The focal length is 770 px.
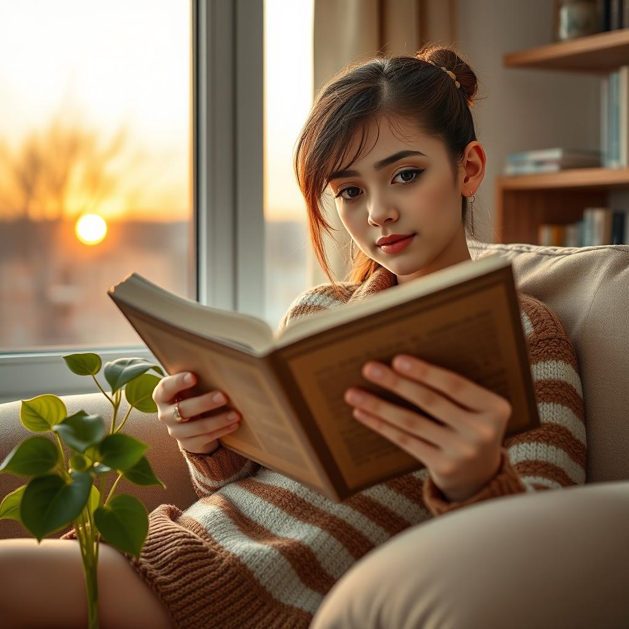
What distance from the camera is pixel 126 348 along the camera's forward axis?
2.06 meters

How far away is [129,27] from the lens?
2.04 m

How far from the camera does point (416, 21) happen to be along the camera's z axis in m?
2.15

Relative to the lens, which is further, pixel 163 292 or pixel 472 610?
pixel 163 292

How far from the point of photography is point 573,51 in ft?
7.37

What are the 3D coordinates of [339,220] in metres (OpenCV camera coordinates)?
(0.07, -0.25, 2.04)

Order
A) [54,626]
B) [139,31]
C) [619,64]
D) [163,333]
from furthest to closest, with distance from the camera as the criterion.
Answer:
[619,64] > [139,31] > [54,626] > [163,333]

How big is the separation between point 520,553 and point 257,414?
311mm

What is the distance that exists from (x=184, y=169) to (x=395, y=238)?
1.13 meters

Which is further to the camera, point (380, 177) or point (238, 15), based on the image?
point (238, 15)

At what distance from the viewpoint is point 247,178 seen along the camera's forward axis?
2.12 metres

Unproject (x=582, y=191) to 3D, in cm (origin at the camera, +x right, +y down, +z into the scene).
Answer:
(89, -41, 259)

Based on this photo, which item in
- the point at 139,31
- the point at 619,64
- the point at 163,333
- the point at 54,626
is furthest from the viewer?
the point at 619,64

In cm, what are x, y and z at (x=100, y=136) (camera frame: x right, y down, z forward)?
(-56, -46, 201)

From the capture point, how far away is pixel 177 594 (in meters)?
0.95

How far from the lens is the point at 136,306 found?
820 millimetres

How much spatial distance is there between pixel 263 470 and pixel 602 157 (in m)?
1.65

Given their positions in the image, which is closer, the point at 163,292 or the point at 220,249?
the point at 163,292

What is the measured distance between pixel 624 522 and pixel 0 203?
1.66m

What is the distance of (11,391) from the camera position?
6.06ft

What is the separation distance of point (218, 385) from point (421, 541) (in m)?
0.32

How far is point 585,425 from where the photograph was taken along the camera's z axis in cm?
109

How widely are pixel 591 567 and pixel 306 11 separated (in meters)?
1.94
